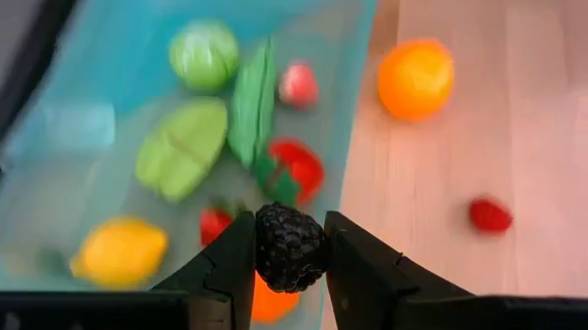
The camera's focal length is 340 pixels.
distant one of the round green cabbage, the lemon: The round green cabbage
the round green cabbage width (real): 51 millimeters
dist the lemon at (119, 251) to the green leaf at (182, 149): 72 millimeters
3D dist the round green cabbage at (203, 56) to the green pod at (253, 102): 48 millimeters
